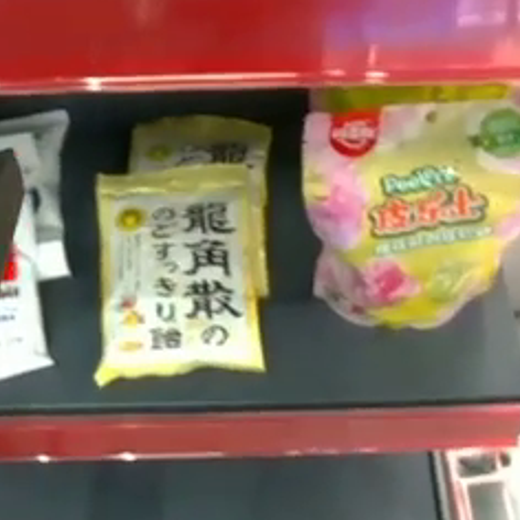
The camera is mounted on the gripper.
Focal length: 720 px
Which vertical edge of the picture, left or right, is furthest from the yellow packet at (170, 212)?
Answer: Right
To find the yellow packet at (170, 212) in a copy of this photo flipped top-to-bottom, should you look on the right or left?
Answer: Left
